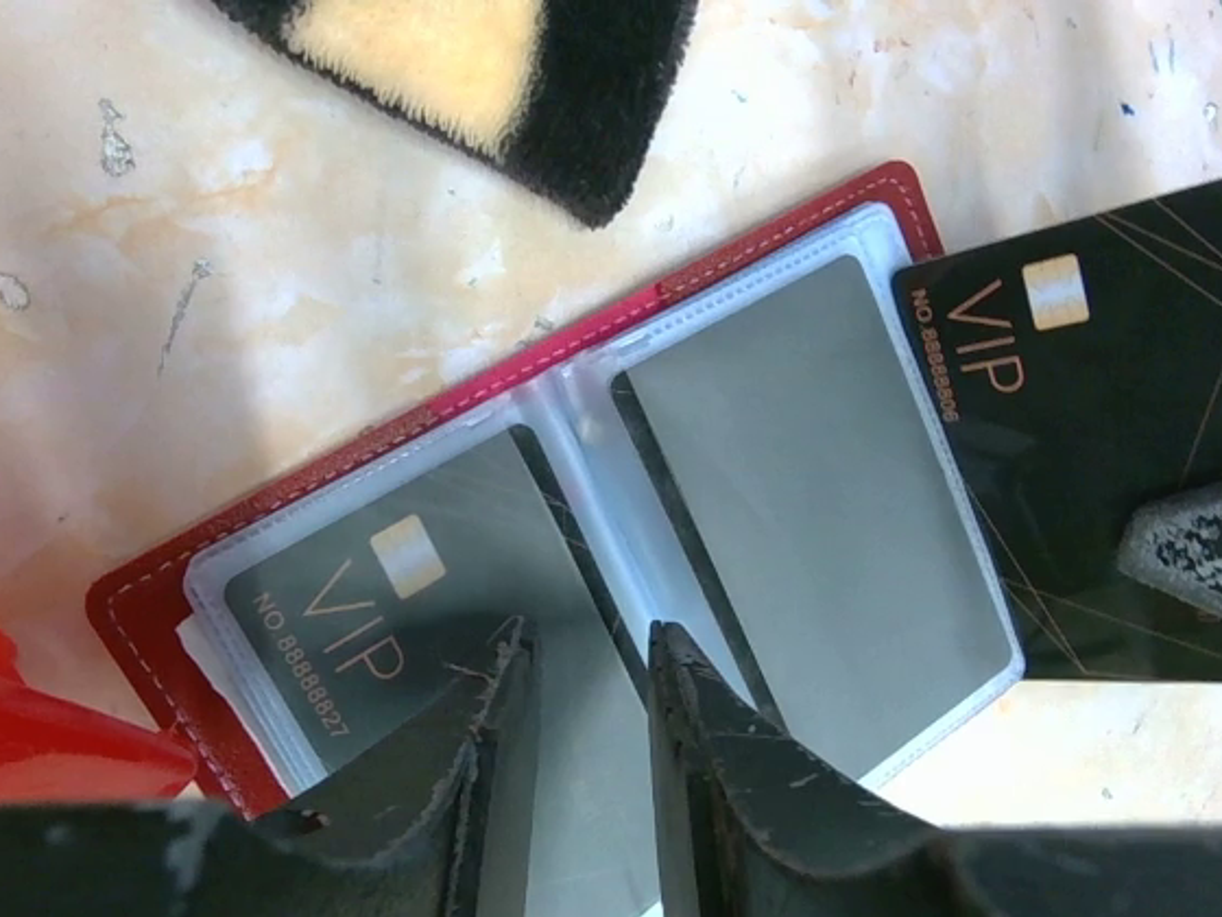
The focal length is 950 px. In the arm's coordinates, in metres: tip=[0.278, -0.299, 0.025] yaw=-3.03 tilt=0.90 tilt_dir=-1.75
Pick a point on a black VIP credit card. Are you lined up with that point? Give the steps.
Black VIP credit card: at (1085, 326)
Going straight down, the gripper lands at: (574, 640)
Gap right in the picture ≈ 0.079 m
Gap up in the picture ≈ 0.052 m
Picture right, in the arm's axes = (cos(yaw), sin(yaw)) = (cos(-3.03), sin(-3.03)) = (-0.994, -0.111)
Picture up, in the arm's axes = (-sin(yaw), cos(yaw)) = (0.111, -0.994)
Move = gap right × picture right + gap up × picture up = 0.079 × (-0.994, -0.111) + 0.052 × (0.111, -0.994) = (-0.073, -0.060) m
Target = tip + move = (0.278, -0.299) + (-0.073, -0.060) = (0.205, -0.359) m
Length of the move = √((-0.073)² + (-0.060)²) = 0.094 m
Lined up (within 0.02 m)? 0.094 ≥ 0.02, so no
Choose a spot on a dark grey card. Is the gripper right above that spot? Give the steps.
Dark grey card: at (769, 409)
Going straight down, the gripper lands at: (574, 640)
Gap right in the picture ≈ 0.035 m
Gap up in the picture ≈ 0.039 m
Picture right, in the arm's axes = (cos(yaw), sin(yaw)) = (cos(-3.03), sin(-3.03)) = (-0.994, -0.111)
Picture up, in the arm's axes = (-sin(yaw), cos(yaw)) = (0.111, -0.994)
Move = gap right × picture right + gap up × picture up = 0.035 × (-0.994, -0.111) + 0.039 × (0.111, -0.994) = (-0.030, -0.043) m
Target = tip + move = (0.278, -0.299) + (-0.030, -0.043) = (0.248, -0.342) m
Length of the move = √((-0.030)² + (-0.043)²) = 0.052 m
Lined up (within 0.02 m)? 0.052 ≥ 0.02, so no
